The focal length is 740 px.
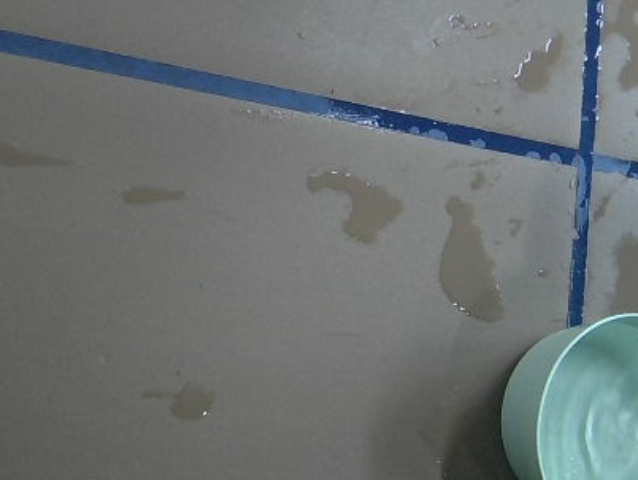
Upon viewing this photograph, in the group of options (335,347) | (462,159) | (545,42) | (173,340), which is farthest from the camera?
(545,42)

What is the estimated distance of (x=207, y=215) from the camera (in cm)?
34.7

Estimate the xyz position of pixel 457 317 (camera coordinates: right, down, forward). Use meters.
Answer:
(0.073, 0.041, 0.398)

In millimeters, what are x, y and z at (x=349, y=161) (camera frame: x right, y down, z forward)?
(15, -40, 378)

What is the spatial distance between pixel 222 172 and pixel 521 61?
18.7 centimetres

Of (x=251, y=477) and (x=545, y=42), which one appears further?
(x=545, y=42)

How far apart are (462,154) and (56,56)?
0.213 m

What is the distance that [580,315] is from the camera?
0.429 meters

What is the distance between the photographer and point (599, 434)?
41.5cm

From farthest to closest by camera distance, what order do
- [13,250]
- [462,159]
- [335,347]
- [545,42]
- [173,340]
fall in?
[545,42]
[462,159]
[335,347]
[173,340]
[13,250]

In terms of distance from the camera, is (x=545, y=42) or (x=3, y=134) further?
(x=545, y=42)

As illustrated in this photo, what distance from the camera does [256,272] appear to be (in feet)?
1.164

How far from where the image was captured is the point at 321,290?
0.368m

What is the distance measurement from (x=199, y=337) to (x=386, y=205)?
0.119 meters

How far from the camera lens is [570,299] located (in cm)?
42.7

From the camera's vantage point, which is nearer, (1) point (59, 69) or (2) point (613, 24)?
(1) point (59, 69)

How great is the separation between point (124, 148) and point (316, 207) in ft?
0.322

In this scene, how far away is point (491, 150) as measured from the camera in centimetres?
41.2

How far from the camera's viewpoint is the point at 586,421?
1.354ft

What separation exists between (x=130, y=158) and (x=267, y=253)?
7.9 cm

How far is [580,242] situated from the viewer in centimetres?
43.2

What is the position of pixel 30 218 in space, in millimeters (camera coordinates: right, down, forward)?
(-126, -9, 315)

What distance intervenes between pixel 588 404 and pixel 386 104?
0.197 meters
